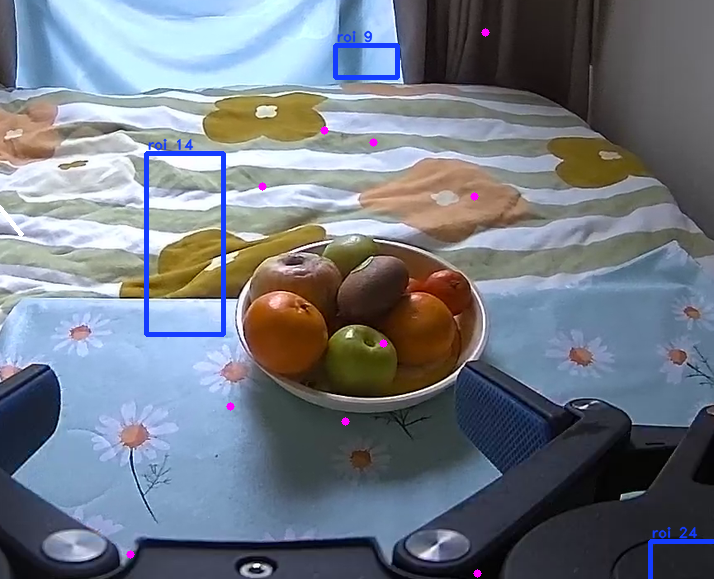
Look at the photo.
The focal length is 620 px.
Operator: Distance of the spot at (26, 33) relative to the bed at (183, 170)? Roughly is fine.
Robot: About 0.93 metres.
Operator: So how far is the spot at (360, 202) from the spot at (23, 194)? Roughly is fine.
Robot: About 0.64 metres.
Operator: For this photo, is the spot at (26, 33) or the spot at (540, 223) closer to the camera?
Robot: The spot at (540, 223).
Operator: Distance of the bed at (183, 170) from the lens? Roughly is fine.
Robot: About 1.12 metres.
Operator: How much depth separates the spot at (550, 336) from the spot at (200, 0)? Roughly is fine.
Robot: About 1.03 metres.
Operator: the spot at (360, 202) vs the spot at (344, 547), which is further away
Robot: The spot at (360, 202).
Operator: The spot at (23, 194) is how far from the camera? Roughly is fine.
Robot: About 1.04 metres.
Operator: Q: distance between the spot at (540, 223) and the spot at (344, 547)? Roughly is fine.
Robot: About 1.01 metres.
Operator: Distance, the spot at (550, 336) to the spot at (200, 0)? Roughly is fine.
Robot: About 1.47 metres.
